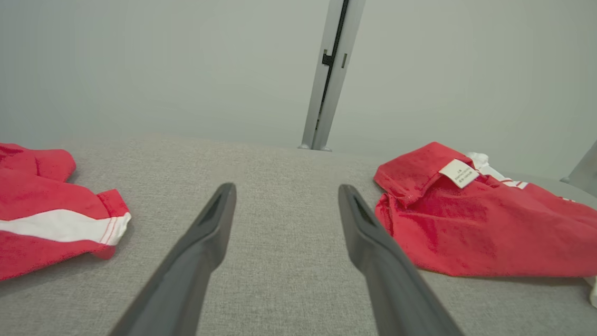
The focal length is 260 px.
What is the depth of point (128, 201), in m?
0.271
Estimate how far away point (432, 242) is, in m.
0.262
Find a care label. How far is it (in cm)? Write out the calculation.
Position in the image: (458, 171)
Opposite edges: (448, 164), (471, 181)
Size in pixels = √((471 - 448)² + (181 - 164)²) = 29 px
Actual size ≈ 2.9 cm
Depth = focal length × actual size / size in pixels = 260 × 2.9 / 29 = 26.0 cm
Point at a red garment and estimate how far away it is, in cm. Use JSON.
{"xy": [491, 229], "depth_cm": 24.3}
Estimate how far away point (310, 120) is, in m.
0.733
